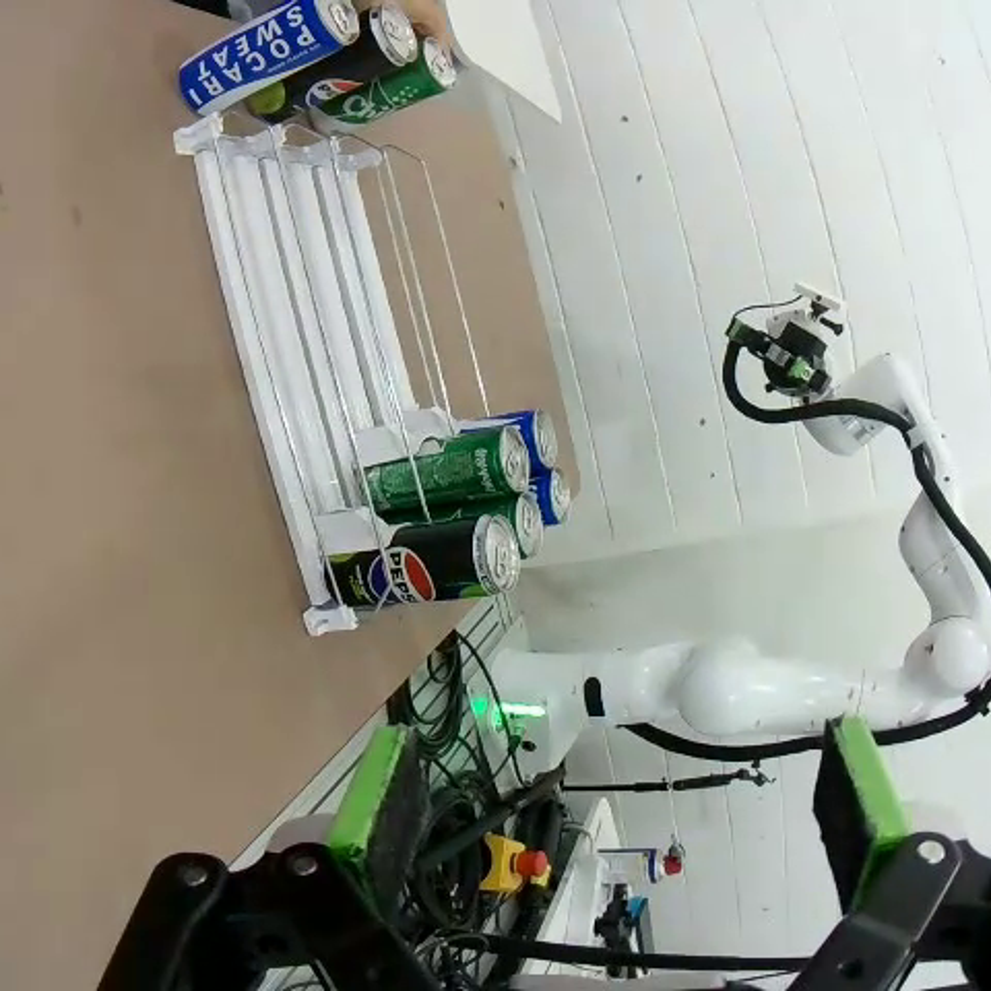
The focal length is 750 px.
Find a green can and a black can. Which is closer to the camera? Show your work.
Green can: at (477, 465), depth ≈ 54.3 cm
Black can: at (463, 558), depth ≈ 48.5 cm
Compare the depths: 48.5 < 54.3
Closer to the camera: black can
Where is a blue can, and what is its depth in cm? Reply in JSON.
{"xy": [302, 32], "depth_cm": 41.0}
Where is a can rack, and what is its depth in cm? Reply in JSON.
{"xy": [316, 335], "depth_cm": 57.0}
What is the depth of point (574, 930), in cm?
106.6
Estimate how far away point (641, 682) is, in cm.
100.6
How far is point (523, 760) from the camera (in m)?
1.071
